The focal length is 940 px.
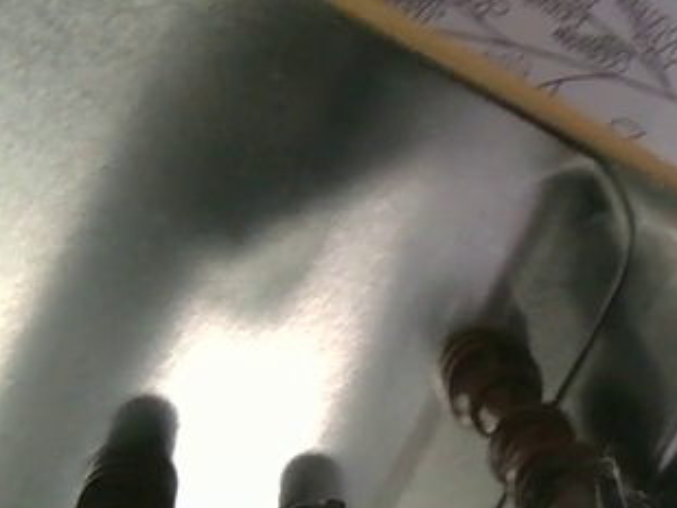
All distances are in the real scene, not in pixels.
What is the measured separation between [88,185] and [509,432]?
0.074m

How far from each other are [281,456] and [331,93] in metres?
0.062

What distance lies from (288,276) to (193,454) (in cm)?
3.4

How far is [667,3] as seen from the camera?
0.156 meters

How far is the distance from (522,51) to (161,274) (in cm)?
7.0

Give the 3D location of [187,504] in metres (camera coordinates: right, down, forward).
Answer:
(-0.025, 0.042, 0.166)

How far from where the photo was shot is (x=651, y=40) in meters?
0.158

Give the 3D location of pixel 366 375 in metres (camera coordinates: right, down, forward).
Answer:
(0.005, 0.021, 0.163)

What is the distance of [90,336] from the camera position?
0.157m

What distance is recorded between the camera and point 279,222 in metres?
0.155

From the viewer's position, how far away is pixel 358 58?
150 millimetres

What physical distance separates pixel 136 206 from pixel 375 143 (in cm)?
3.9

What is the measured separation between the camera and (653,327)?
0.150 m

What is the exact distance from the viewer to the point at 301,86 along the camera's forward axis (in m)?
0.150

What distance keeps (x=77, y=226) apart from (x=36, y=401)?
1.16 inches

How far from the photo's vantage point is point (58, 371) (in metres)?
0.158

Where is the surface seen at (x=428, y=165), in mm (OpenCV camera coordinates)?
(15, -15, 155)

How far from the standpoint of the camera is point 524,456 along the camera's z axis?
0.126m
